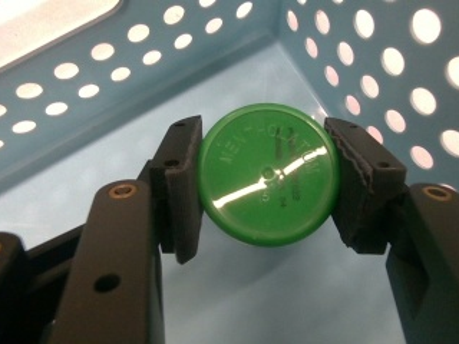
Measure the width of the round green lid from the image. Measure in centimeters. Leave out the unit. 3.5
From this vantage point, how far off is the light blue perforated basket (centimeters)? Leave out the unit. 8.5
